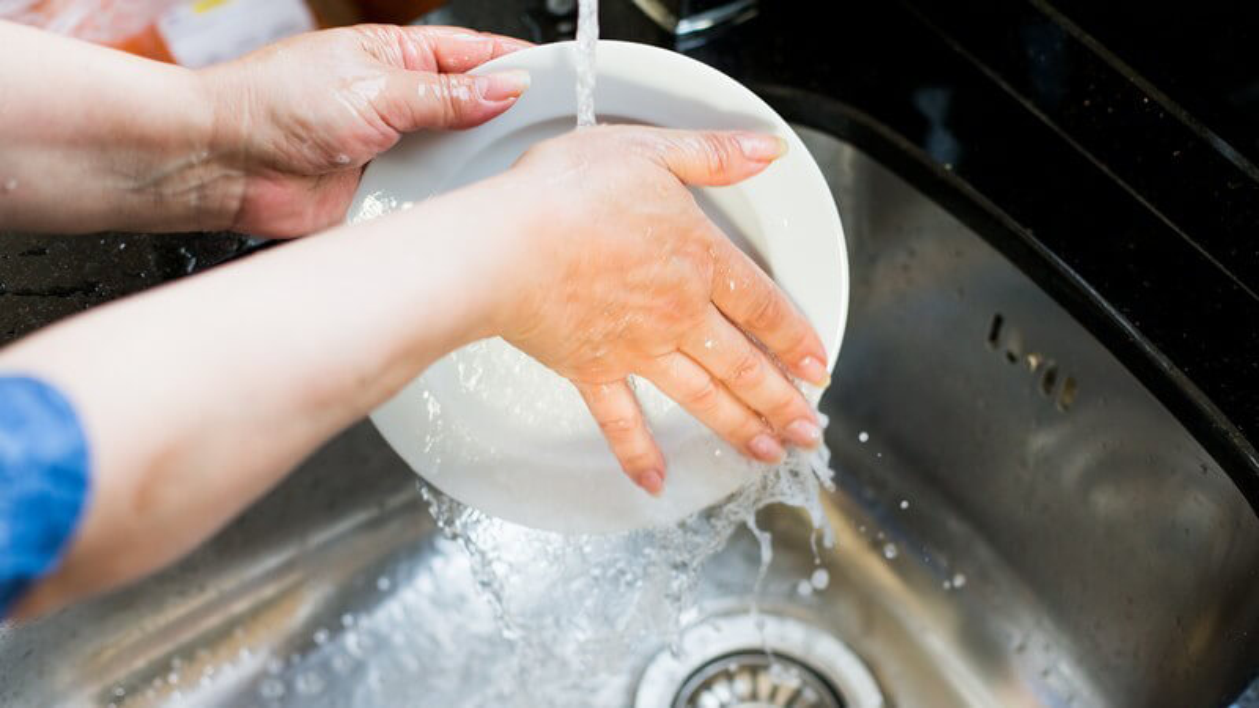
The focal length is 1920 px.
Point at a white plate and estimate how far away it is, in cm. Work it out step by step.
Location: (529, 405)
Edges: (491, 513), (708, 70)
Size in pixels = √((708 - 491)² + (513 - 70)²) = 493 px
Physical size ≈ 23.0 cm
Distance from the camera = focal length × physical size / size in pixels = 1920 × 23.0 / 493 = 89.6 cm
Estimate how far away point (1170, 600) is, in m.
0.91
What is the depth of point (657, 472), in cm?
87.9
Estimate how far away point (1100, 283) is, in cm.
89.9
